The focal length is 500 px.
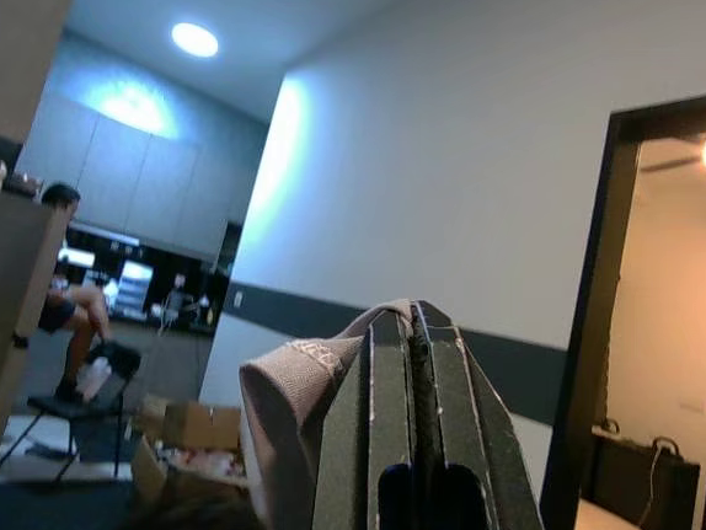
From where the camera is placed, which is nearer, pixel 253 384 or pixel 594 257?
pixel 253 384

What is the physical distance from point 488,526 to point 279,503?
0.046 meters

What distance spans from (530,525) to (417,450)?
0.017 m

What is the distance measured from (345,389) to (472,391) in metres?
0.020

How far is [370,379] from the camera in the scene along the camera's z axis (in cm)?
7.8

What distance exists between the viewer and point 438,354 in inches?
3.29

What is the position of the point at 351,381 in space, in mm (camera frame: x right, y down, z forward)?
(0, 18, 79)

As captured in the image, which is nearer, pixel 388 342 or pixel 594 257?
pixel 388 342

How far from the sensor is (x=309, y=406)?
93mm

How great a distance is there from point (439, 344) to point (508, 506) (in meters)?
0.029

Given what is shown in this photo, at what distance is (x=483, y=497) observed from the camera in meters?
0.063

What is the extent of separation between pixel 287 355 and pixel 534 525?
0.181 feet

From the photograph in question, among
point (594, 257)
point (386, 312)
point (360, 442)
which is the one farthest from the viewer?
point (594, 257)

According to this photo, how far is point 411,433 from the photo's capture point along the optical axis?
0.228ft

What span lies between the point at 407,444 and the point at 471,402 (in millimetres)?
13

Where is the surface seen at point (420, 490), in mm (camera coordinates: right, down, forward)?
(9, 31, 68)

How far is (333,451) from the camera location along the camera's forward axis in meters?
0.068

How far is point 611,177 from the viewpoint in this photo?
1246 millimetres

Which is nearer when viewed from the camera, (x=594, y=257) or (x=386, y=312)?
(x=386, y=312)

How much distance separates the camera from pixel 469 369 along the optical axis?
83 millimetres

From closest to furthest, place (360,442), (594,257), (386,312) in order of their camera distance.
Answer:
(360,442), (386,312), (594,257)

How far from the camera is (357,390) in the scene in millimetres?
77

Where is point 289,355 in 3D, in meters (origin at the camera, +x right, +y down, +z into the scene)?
(-0.013, 0.018, 0.101)
